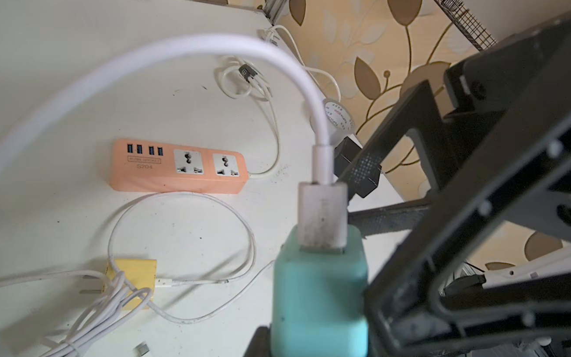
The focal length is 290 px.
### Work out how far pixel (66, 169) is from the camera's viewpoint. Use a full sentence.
From where the picture was taken, pixel (66, 169) is about 0.34 metres away.

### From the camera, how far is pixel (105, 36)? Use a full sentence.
From where the picture was taken, pixel (105, 36) is about 0.47 metres away.

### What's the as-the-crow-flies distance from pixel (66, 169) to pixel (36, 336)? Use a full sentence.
Pixel (66, 169) and pixel (36, 336) sit about 0.15 metres from each other.

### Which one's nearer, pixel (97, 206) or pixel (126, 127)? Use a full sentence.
Looking at pixel (97, 206) and pixel (126, 127), what sits nearer the lens is pixel (97, 206).

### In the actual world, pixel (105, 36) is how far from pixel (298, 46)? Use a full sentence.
Measured in 3D, the distance from pixel (105, 36) to pixel (298, 46) is 0.51 metres.

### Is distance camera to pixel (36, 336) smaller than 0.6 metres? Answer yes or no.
Yes.

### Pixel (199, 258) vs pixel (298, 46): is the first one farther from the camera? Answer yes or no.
No.

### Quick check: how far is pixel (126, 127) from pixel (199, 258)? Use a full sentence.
The distance from pixel (126, 127) to pixel (199, 258) is 0.19 metres.

